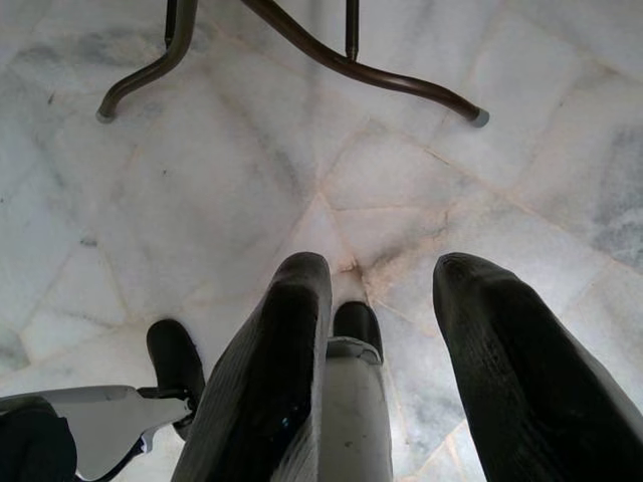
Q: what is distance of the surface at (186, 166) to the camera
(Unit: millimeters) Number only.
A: 694
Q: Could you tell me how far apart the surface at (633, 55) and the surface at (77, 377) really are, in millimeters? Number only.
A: 1040
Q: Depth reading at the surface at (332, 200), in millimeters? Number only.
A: 657
